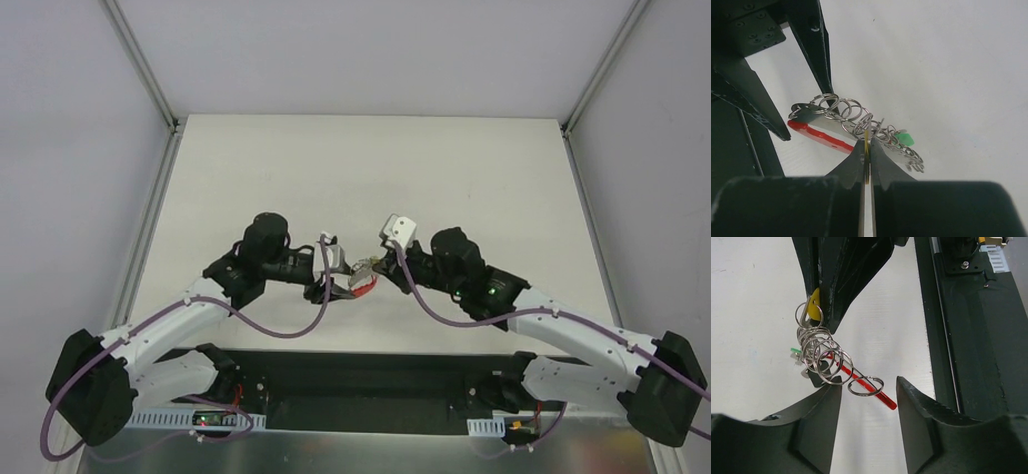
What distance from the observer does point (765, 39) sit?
0.494 ft

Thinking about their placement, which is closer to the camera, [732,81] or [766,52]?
[732,81]

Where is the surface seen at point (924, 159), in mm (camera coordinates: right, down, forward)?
(88, 62, 312)

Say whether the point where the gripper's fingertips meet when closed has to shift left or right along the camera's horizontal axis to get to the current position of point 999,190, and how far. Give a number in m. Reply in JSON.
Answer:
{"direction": "right", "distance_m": 0.023}

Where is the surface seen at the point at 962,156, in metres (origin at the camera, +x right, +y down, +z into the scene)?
(0.151, 0.059, 0.315)

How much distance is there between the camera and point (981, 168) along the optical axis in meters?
0.310

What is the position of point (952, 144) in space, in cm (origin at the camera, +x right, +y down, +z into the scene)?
(13.8, 3.9, 32.1)

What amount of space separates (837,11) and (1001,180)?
444mm

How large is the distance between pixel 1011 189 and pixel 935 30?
1.066 ft

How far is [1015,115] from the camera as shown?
343mm

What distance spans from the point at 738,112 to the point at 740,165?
91 millimetres

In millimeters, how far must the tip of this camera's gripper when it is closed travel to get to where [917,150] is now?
187

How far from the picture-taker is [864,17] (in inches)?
15.91

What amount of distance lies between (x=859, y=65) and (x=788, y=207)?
35.5cm

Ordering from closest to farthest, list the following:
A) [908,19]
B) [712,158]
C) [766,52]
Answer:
[712,158] < [766,52] < [908,19]

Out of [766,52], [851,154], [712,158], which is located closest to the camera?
[851,154]

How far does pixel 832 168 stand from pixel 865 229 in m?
0.101

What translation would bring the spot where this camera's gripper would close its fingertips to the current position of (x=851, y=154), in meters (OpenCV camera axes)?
(-0.009, 0.001, -0.041)

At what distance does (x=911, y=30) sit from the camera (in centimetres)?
39.7

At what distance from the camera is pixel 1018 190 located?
0.301 meters

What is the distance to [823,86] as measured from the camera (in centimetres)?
14.4

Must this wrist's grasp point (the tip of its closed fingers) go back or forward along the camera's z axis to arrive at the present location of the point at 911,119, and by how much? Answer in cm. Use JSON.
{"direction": "forward", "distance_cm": 18.4}

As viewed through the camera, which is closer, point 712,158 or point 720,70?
point 720,70

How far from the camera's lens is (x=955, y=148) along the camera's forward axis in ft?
1.048

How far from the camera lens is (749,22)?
126 millimetres

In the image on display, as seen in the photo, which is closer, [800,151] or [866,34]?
[800,151]

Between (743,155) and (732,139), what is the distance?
34mm
